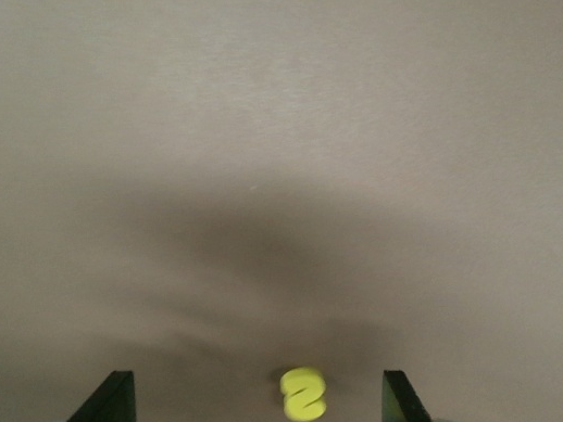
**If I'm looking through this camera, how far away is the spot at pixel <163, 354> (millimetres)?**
207

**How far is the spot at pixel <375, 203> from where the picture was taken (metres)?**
0.199

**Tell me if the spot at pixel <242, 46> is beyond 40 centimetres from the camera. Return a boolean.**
false

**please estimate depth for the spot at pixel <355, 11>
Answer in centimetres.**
18.7

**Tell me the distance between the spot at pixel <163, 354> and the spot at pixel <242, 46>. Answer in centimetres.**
15.1

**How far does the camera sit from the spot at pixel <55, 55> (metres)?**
0.186

